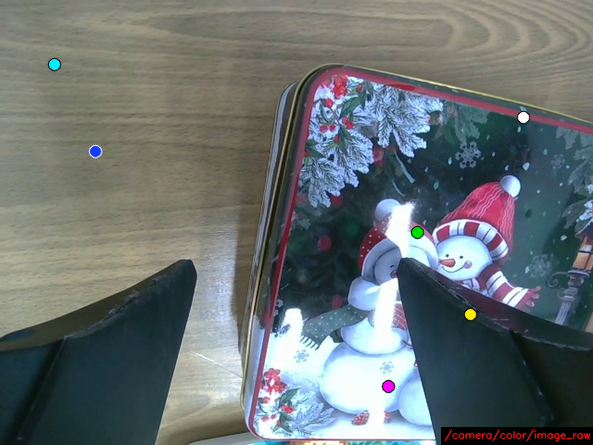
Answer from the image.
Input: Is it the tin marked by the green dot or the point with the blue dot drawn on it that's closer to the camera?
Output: The tin marked by the green dot
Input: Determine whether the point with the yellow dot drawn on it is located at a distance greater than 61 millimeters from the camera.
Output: Yes
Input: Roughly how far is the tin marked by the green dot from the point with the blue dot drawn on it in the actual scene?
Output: 152 millimeters
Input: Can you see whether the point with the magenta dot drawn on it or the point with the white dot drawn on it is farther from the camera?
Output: The point with the magenta dot drawn on it
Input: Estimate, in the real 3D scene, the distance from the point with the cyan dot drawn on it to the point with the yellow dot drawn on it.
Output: 189 millimeters
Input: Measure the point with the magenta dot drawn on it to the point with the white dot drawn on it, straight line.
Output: 128 millimeters
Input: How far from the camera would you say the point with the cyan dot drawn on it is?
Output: 158 millimeters
